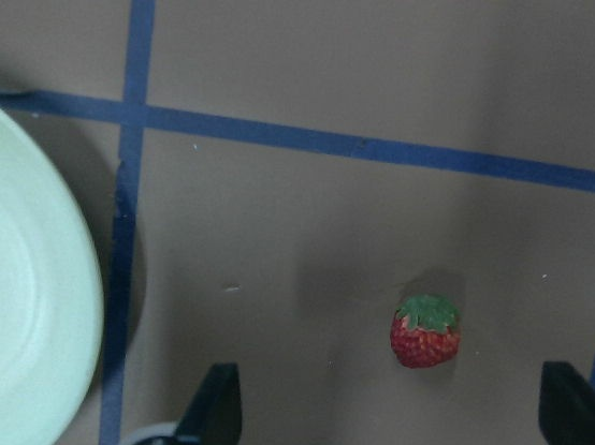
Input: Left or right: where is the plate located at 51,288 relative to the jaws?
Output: Left
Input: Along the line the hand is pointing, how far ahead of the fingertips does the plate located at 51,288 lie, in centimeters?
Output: 5.6 centimeters
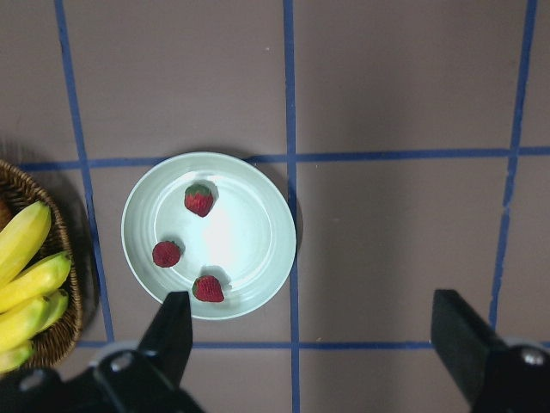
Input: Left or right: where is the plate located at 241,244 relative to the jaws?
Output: Left
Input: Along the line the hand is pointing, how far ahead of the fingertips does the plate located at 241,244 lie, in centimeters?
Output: 29.8 centimeters
